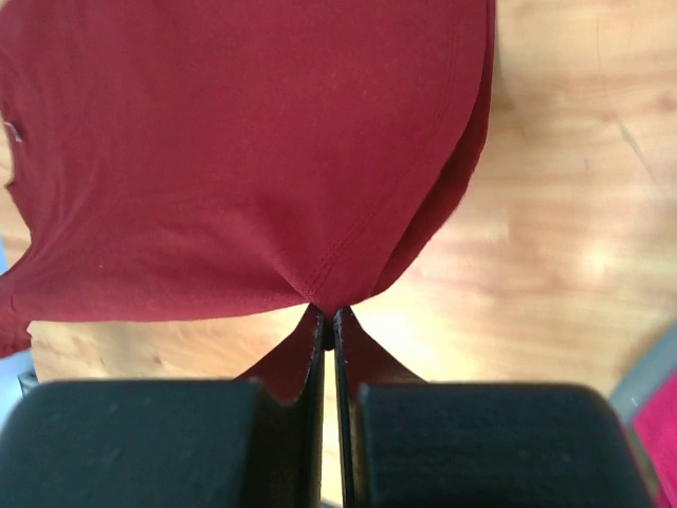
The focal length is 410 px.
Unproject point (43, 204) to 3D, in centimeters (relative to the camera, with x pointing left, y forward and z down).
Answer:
(37.4, 52.3, -6.1)

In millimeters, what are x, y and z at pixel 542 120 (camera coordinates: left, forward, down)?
(-130, 254, -83)

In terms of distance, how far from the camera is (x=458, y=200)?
0.29 m

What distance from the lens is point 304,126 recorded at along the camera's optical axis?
12.10 inches

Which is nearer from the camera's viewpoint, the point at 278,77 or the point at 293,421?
the point at 293,421

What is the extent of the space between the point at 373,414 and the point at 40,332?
80.2 centimetres

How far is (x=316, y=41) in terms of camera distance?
0.29 meters

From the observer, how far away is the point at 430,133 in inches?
10.79

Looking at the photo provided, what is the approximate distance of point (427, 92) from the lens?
27.0cm

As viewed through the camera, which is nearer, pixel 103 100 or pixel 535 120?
pixel 535 120

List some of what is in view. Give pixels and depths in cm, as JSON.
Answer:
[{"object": "maroon cloth", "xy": [244, 148], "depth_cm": 33.9}]

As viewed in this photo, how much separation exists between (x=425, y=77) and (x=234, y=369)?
1.146ft

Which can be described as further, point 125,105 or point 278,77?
point 125,105

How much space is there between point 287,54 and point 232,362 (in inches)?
12.40

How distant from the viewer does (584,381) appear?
278mm

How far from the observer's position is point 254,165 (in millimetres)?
333

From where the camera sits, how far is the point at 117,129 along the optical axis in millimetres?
422

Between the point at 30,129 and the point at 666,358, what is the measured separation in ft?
2.23
